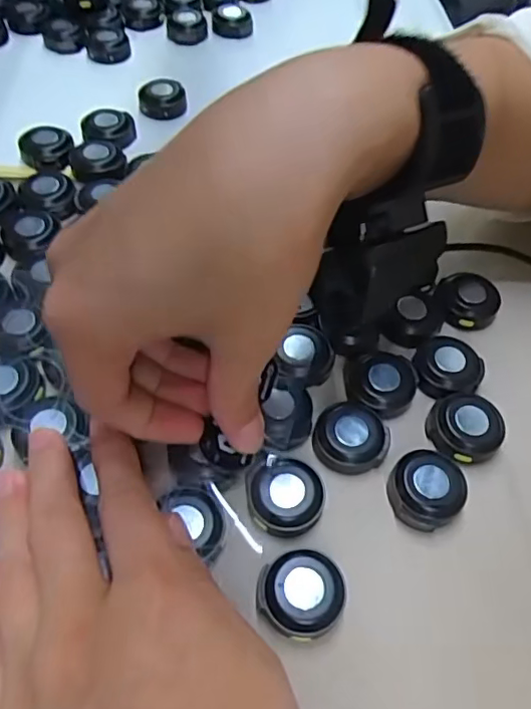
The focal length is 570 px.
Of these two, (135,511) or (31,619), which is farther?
(135,511)

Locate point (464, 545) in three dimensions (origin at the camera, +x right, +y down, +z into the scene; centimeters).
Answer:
(7.7, 7.4, 21.9)

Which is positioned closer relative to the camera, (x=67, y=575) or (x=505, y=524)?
(x=67, y=575)

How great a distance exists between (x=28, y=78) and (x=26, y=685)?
39.4 centimetres

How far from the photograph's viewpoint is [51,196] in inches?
11.91

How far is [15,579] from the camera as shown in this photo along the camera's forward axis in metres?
0.173

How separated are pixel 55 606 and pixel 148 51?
1.263 feet

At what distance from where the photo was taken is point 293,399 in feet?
0.779

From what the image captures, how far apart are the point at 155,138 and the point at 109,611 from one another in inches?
11.20

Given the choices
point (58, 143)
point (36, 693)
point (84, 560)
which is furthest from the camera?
point (58, 143)

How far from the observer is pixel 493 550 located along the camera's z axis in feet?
0.712

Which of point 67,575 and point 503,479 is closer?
point 67,575

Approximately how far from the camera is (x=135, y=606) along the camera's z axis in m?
0.151

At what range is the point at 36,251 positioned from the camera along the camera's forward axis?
28.5cm

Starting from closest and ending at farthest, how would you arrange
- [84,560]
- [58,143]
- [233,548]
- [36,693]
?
[36,693] → [84,560] → [233,548] → [58,143]

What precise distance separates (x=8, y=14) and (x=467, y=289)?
372mm

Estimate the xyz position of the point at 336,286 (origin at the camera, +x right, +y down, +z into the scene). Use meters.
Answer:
(0.025, -0.024, 0.203)

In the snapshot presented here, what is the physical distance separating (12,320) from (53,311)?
10.9cm

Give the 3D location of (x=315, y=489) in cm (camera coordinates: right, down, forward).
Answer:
(1.9, 5.2, 21.8)

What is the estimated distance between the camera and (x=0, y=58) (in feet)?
1.306

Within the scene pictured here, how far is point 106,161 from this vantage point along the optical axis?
31.7 cm

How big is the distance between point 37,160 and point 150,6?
0.184 metres

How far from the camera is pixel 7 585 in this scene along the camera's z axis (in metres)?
0.175
